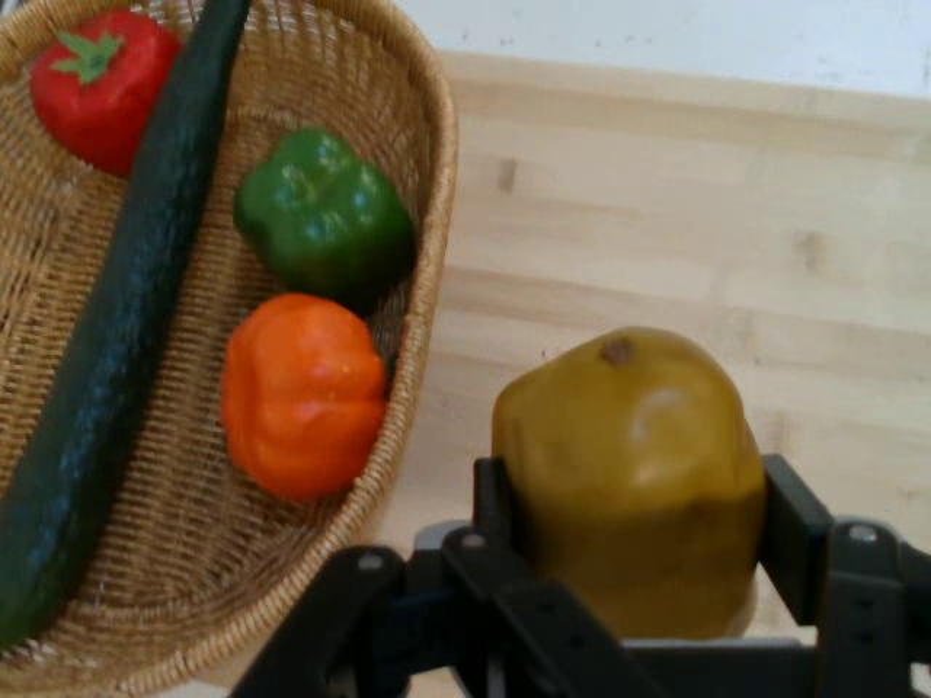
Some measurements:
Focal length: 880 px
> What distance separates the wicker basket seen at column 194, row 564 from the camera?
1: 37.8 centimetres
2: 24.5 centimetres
1: 37.8 centimetres
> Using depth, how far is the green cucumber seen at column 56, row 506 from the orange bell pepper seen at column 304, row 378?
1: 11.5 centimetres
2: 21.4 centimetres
1: 11.5 centimetres
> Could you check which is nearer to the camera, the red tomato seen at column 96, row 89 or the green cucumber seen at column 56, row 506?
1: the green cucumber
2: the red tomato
1: the green cucumber
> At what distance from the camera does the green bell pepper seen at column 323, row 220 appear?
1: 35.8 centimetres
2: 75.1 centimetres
1: 35.8 centimetres
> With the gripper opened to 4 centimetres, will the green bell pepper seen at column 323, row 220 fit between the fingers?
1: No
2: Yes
1: No
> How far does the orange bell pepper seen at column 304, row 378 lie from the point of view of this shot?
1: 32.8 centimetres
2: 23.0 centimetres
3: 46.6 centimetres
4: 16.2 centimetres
1: 32.8 centimetres
